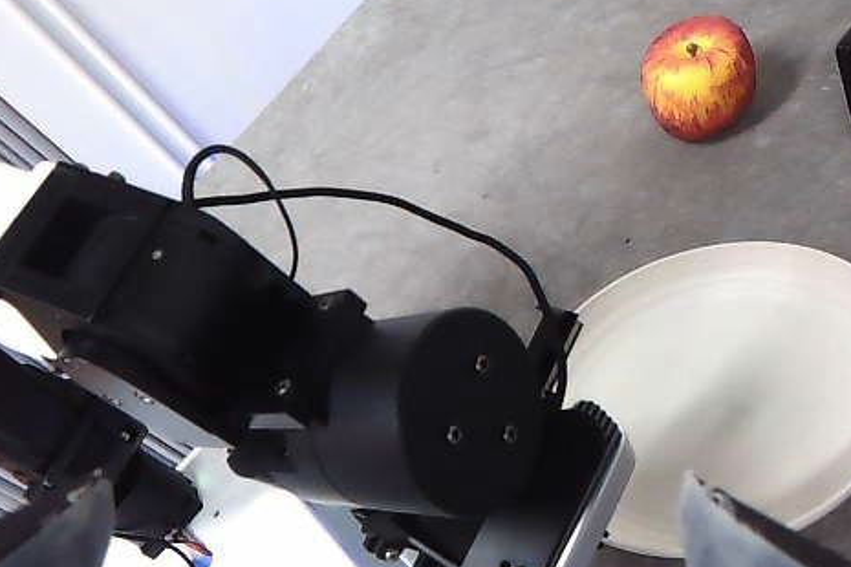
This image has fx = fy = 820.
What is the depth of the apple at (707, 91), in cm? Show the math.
Real span ≈ 7.7 cm
Endpoints: (676, 22), (724, 129)
Span in pixels = √((724 − 676)² + (129 − 22)²) = 117 px
Distance from the camera = focal length × real span / span in pixels = 820 × 7.7 / 117 = 54.0 cm
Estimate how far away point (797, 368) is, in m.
0.435
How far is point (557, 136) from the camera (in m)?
0.645
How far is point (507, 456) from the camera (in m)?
0.251
